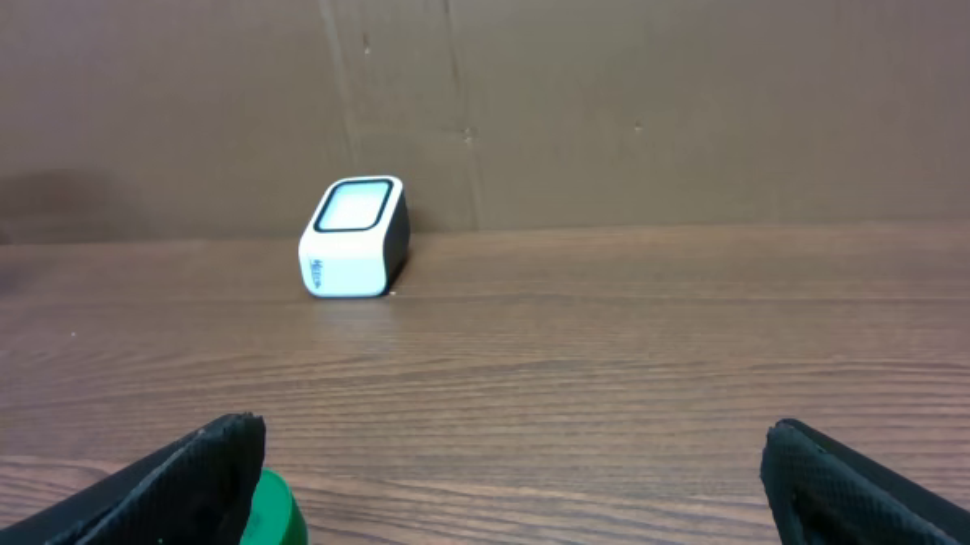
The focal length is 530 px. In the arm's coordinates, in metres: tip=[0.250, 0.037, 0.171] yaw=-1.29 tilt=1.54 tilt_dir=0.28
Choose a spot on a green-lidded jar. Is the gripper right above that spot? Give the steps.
Green-lidded jar: pixel (271, 521)
Going straight down, the gripper lands: below the picture
Offset right in the picture ≈ -0.105 m
Offset up in the picture ≈ 0.066 m
Picture right, in the arm's axes = (cos(yaw), sin(yaw)) = (cos(-1.29), sin(-1.29)) = (0.277, -0.961)
Picture up, in the arm's axes = (-sin(yaw), cos(yaw)) = (0.961, 0.277)
Move = offset right × picture right + offset up × picture up = -0.105 × (0.277, -0.961) + 0.066 × (0.961, 0.277) = (0.034, 0.119) m
Target = tip + move = (0.250, 0.037) + (0.034, 0.119) = (0.284, 0.156) m
Distance to move = √(0.034² + 0.119²) = 0.124 m
Lined up (within 0.02 m)? 0.124 ≥ 0.02, so no
